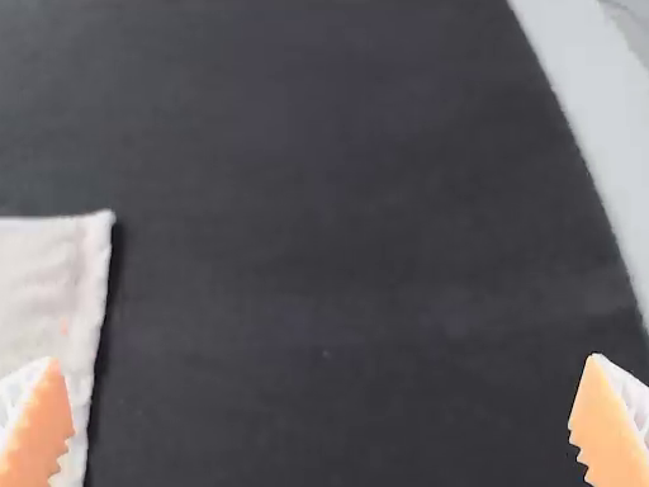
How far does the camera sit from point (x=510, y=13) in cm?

68.1 cm.

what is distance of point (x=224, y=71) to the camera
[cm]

57.9 cm.

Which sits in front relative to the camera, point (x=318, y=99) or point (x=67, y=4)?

Point (x=318, y=99).

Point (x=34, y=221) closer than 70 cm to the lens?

Yes.

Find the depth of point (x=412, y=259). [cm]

43.7 cm.

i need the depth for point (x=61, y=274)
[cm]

41.1 cm.

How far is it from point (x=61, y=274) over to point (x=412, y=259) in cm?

22.1 cm.

